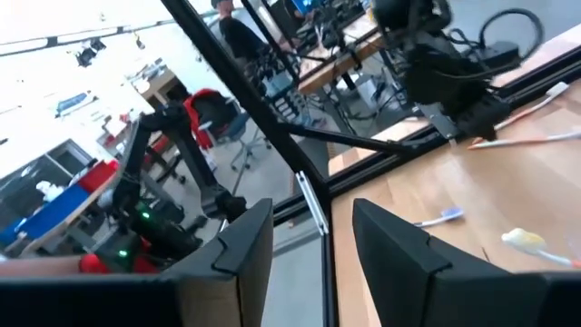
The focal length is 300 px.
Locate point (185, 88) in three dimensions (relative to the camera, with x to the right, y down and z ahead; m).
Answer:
(-1.896, -1.327, 5.380)

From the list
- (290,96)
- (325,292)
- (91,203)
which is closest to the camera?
(325,292)

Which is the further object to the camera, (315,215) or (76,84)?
(76,84)

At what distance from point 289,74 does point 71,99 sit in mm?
4669

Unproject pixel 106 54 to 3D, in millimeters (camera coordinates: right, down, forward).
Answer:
(-3132, -1835, 5012)

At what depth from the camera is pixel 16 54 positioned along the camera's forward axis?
9.119 feet

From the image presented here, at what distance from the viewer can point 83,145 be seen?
510.1cm

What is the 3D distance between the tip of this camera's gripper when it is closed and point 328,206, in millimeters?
608

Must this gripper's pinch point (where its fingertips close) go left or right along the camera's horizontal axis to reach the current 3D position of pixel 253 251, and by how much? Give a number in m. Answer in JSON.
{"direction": "left", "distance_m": 0.019}

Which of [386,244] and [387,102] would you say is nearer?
[386,244]

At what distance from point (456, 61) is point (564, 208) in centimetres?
24.6

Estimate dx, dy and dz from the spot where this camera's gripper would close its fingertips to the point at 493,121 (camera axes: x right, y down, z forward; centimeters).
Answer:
(25.0, -6.9, 26.4)

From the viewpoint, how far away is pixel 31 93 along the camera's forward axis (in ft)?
15.609

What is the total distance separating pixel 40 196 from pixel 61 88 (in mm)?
1850

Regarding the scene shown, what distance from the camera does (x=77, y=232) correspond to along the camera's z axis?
2877 millimetres

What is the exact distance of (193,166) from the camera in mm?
785

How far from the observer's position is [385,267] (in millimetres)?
79

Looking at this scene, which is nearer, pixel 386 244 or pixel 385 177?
pixel 386 244

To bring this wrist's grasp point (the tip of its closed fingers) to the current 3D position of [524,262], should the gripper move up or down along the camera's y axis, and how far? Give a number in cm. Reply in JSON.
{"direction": "down", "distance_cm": 10.8}

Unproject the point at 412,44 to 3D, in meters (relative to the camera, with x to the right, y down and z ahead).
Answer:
(0.148, -0.140, 0.352)

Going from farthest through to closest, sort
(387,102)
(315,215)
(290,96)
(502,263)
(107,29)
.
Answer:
(107,29) > (387,102) > (290,96) > (315,215) > (502,263)

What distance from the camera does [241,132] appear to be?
11.995ft

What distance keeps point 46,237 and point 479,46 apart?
141.00 inches

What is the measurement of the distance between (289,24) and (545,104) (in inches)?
119.23

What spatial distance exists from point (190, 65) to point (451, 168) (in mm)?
5289

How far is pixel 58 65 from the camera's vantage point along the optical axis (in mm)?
4851

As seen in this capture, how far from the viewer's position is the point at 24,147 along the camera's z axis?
475.5cm
